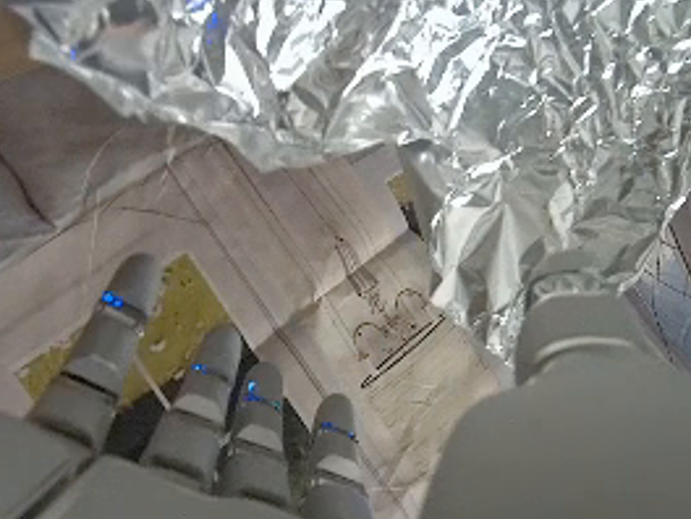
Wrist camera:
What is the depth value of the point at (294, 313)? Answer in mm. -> 454 mm.
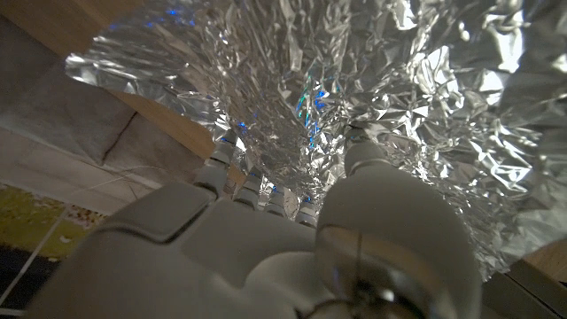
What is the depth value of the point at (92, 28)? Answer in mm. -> 224 mm.
